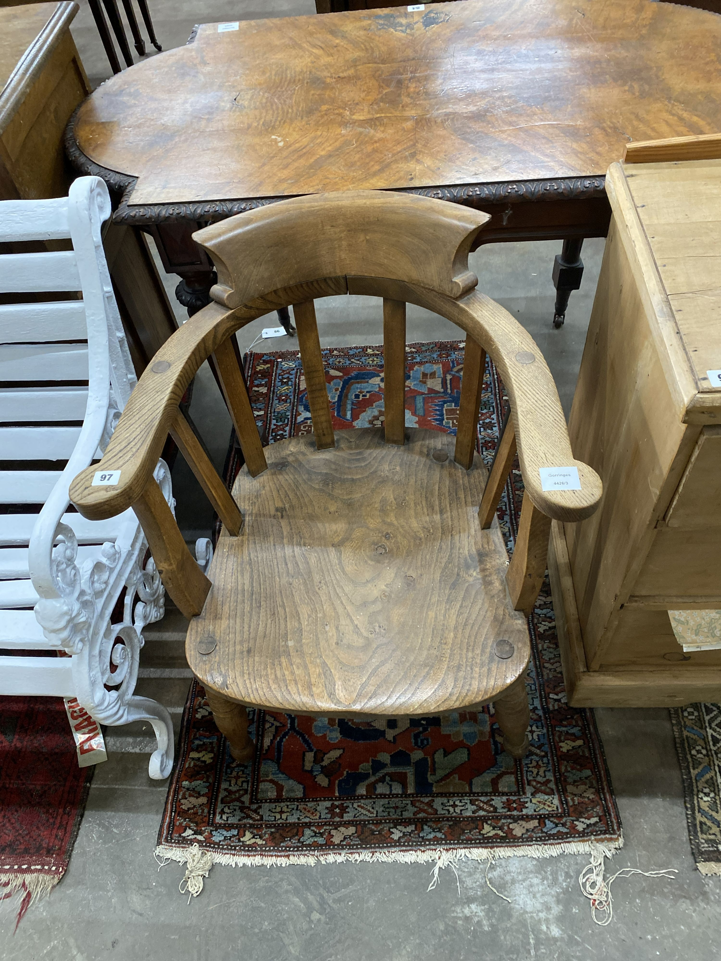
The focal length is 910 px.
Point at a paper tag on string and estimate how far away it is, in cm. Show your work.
Location: (86, 734)
Opposite edges: (71, 698), (96, 763)
Apparent span = √((96 - 71)² + (763 - 698)²) = 70 px
Real span ≈ 11.1 cm
Distance = focal length × real span / apparent span = 910 × 11.1 / 70 = 144.3 cm
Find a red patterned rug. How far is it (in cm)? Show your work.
Location: (392, 757)
Opposite edges: (381, 350), (396, 857)
Apparent span = √((396 - 381)² + (857 - 350)²) = 507 px
Real span ≈ 81.1 cm
Distance = focal length × real span / apparent span = 910 × 81.1 / 507 = 145.6 cm
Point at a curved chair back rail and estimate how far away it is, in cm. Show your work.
Location: (305, 276)
Opposite edges: (78, 476), (520, 326)
Apparent span = √((520 - 78)² + (476 - 326)²) = 467 px
Real span ≈ 59.2 cm
Distance = focal length × real span / apparent span = 910 × 59.2 / 467 = 115.4 cm
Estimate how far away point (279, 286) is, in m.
1.205
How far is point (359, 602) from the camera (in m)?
1.202
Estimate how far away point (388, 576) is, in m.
1.226
